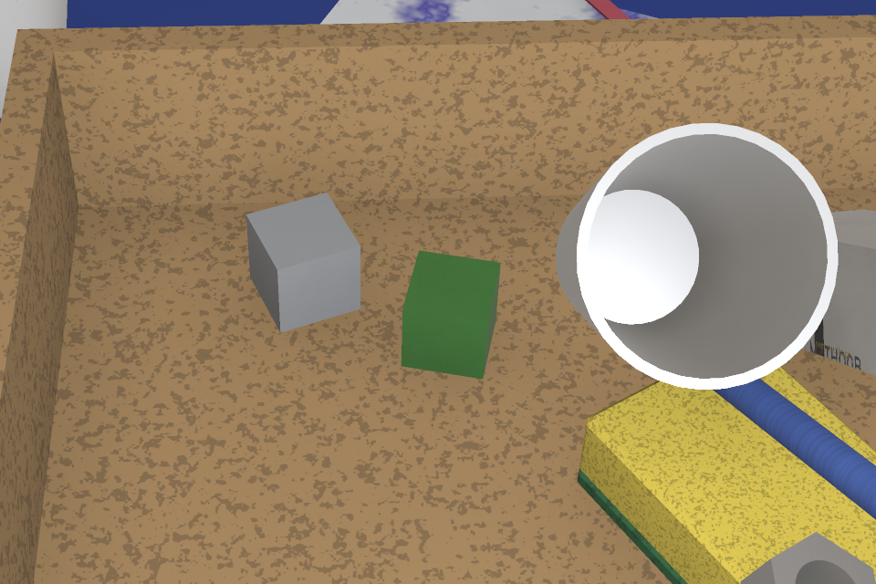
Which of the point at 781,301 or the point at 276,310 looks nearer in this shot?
the point at 781,301

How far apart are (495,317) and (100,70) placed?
0.536 feet

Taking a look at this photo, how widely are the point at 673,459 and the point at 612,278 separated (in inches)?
2.84

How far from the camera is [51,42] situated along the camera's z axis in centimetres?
56.0

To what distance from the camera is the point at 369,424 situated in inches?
21.07

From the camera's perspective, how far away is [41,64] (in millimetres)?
551

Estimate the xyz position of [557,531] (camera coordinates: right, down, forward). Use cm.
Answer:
(3.8, 7.6, 50.6)

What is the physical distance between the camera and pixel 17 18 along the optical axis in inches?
24.14

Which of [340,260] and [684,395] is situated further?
[340,260]

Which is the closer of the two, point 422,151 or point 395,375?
point 395,375

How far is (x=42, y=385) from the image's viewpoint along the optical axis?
0.51 meters

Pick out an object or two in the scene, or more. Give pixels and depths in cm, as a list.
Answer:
- cube (304,262): 54.6 cm
- cup (702,255): 53.2 cm

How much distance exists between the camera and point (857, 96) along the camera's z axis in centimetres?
59.9

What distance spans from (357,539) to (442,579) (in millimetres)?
30

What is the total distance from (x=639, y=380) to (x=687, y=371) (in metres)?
0.11

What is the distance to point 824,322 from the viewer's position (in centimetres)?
50.6

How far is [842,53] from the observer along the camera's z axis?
1.917 ft

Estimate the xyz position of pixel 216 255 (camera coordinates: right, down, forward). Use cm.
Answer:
(-8.1, -1.3, 59.1)
